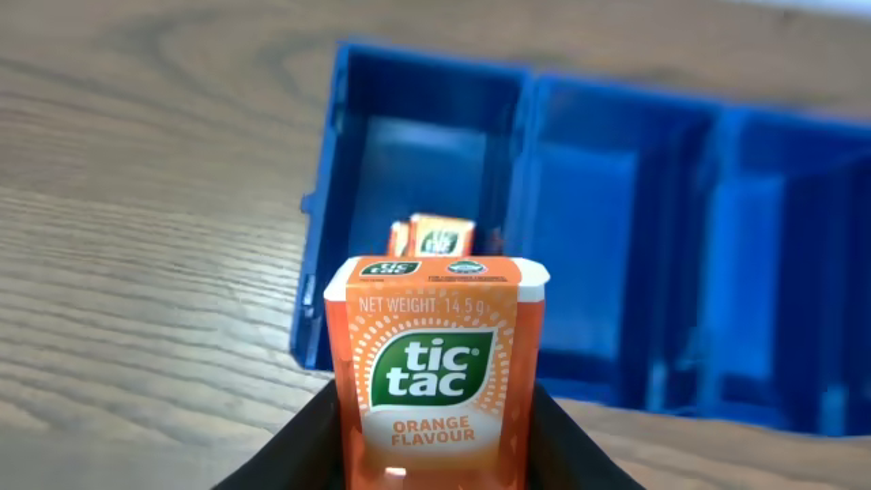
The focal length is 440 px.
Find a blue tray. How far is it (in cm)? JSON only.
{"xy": [685, 203], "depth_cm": 25.5}
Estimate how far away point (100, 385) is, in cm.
27.7
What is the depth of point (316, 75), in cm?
30.8
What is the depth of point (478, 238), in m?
0.285
